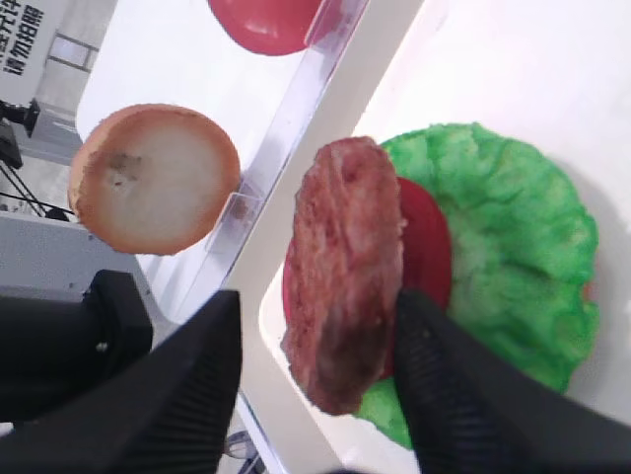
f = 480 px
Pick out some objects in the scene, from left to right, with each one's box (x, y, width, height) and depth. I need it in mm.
- bread bun: [68, 105, 172, 150], 276 mm
- red tomato slice: [209, 0, 113, 55], 255 mm
- red tomato slice: [282, 177, 170, 202], 173 mm
- green lettuce leaf: [358, 123, 240, 323], 158 mm

